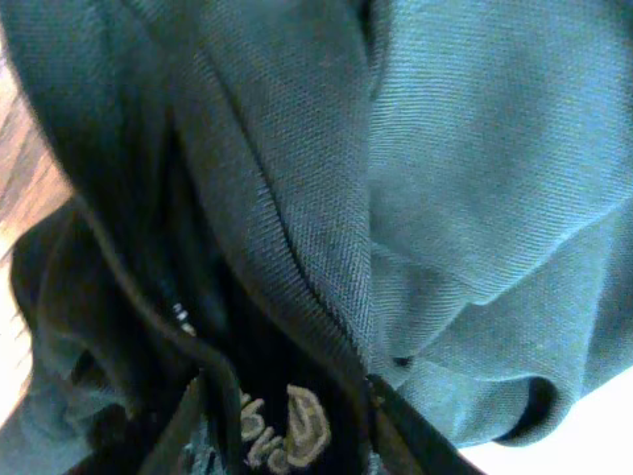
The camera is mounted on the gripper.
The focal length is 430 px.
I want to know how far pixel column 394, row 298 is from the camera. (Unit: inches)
4.2
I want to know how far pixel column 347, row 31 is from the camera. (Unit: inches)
3.1
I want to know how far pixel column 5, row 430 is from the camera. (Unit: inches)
6.1
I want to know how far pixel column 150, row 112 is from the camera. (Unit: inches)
3.8
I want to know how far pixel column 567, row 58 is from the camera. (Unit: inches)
3.5
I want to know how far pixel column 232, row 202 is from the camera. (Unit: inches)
3.2
